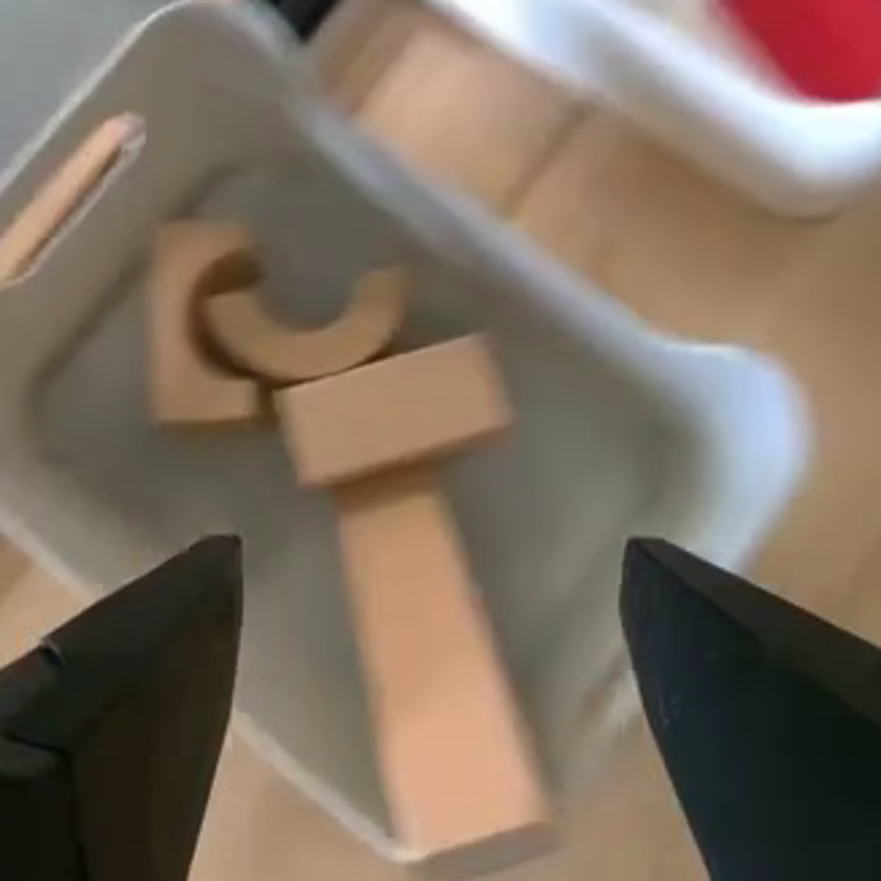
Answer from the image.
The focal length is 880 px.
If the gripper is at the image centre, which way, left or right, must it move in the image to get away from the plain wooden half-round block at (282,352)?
right
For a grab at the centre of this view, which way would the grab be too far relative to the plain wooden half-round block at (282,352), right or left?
right
